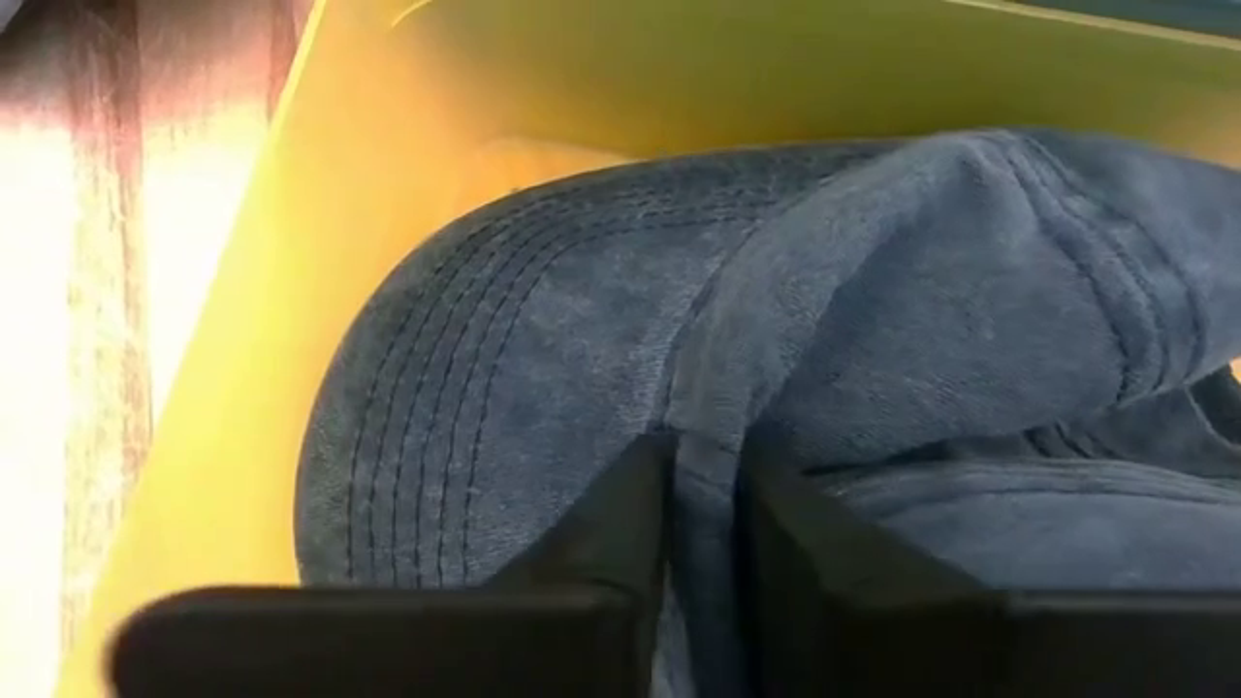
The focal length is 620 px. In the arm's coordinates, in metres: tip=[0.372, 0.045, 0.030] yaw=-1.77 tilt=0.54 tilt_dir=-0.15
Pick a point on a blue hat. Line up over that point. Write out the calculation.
Blue hat: at (776, 330)
Where the gripper would land: (681, 460)
Offset right in the image ≈ 0.014 m
Offset up in the image ≈ 0.018 m
Image right, in the arm's axes = (cos(yaw), sin(yaw)) = (cos(-1.77), sin(-1.77)) = (-0.198, -0.980)
Image up, in the arm's axes = (-sin(yaw), cos(yaw)) = (0.980, -0.198)
Move = offset right × image right + offset up × image up = 0.014 × (-0.198, -0.980) + 0.018 × (0.980, -0.198) = (0.015, -0.017) m
Goal = tip + move = (0.372, 0.045) + (0.015, -0.017) = (0.387, 0.028) m
Length of the move = √(0.015² + (-0.017)²) = 0.023 m
Lined up before moving (within 0.02 m)? 0.023 ≥ 0.02, so no
